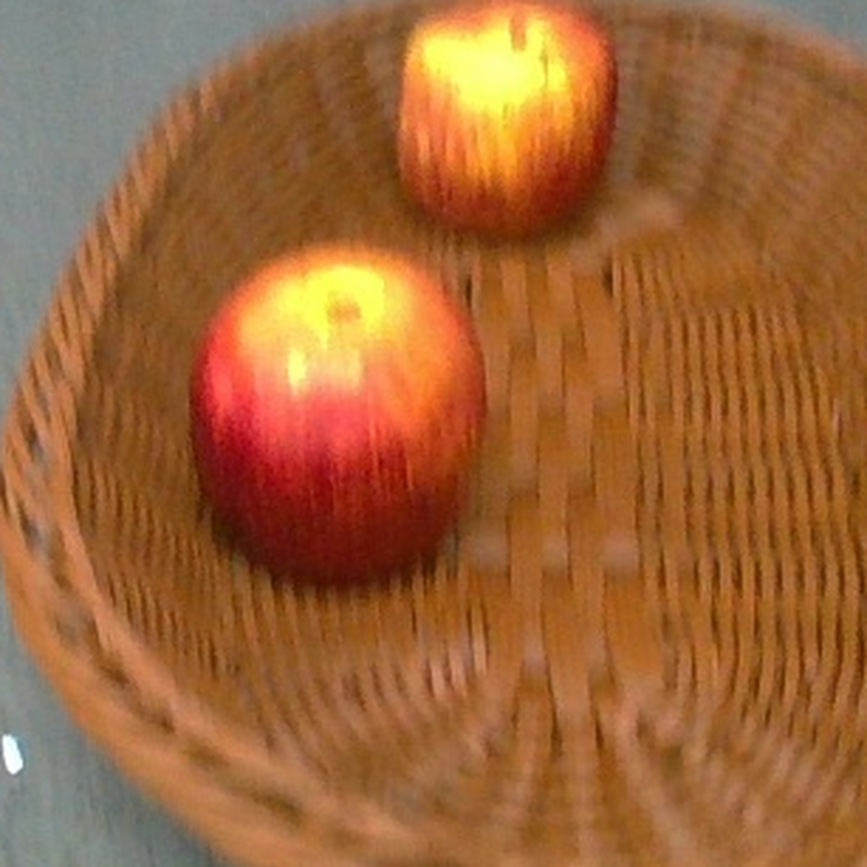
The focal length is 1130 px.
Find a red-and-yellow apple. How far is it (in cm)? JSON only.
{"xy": [337, 379], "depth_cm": 23.6}
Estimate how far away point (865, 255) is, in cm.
32.8
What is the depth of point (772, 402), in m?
0.316
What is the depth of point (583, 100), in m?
0.338
